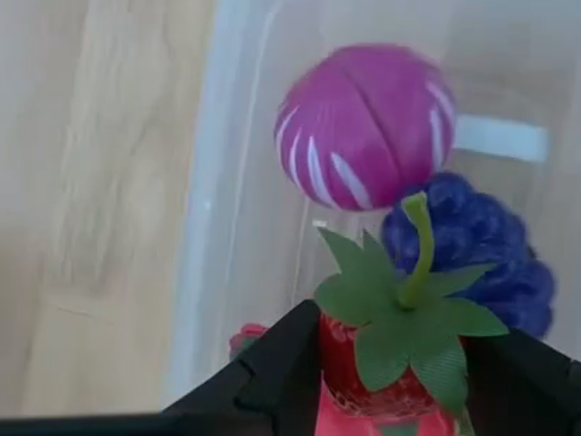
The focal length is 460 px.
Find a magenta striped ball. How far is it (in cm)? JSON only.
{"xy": [367, 114], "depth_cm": 11.8}
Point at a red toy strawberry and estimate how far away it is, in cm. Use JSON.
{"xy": [396, 321], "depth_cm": 8.7}
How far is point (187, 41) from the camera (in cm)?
17.3
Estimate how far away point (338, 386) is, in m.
0.089
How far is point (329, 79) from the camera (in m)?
0.121
